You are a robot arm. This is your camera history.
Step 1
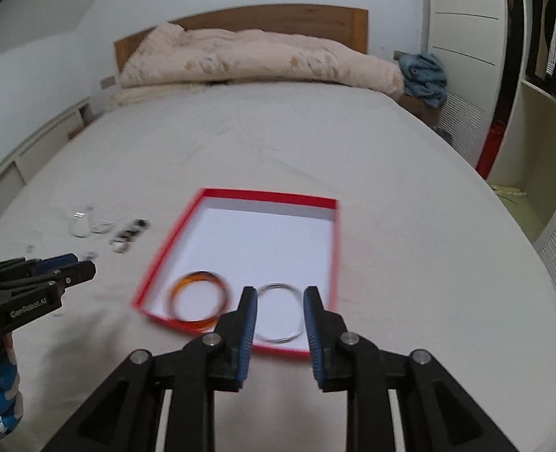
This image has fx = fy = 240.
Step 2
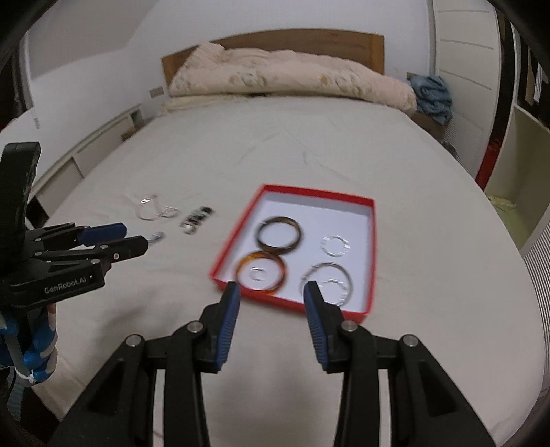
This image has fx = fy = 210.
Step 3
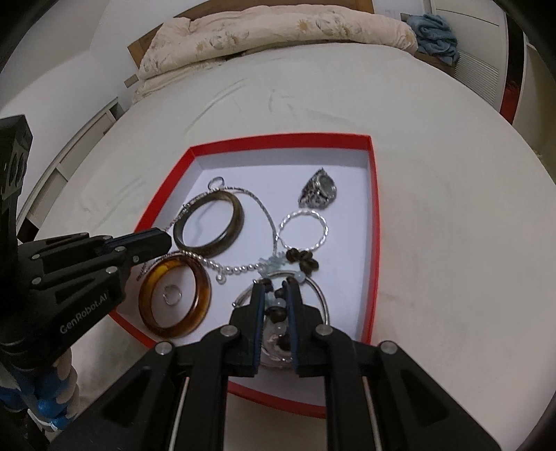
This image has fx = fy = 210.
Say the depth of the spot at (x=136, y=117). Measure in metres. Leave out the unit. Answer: 0.669
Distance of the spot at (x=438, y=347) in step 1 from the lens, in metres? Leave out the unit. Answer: 0.198
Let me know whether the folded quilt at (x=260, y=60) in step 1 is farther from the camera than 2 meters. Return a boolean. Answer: False
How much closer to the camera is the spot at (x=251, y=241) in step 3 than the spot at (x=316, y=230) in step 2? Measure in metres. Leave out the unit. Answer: 0.167
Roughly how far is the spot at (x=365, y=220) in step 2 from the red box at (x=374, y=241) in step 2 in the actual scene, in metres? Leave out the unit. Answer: 0.076
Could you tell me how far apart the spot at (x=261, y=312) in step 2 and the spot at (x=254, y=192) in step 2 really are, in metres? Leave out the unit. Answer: 0.258
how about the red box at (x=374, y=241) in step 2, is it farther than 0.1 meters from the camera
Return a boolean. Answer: True
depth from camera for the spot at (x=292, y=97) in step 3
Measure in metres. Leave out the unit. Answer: 0.331
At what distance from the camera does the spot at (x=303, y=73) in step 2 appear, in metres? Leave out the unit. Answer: 0.951
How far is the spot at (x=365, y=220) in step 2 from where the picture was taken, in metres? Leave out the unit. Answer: 0.340
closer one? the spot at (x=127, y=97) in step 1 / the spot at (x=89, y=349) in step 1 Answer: spot at (x=89, y=349) in step 1
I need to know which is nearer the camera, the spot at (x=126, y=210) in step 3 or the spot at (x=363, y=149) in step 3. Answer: spot at (x=363, y=149) in step 3
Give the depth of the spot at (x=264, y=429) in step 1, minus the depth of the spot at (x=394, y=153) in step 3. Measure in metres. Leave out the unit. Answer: -0.041
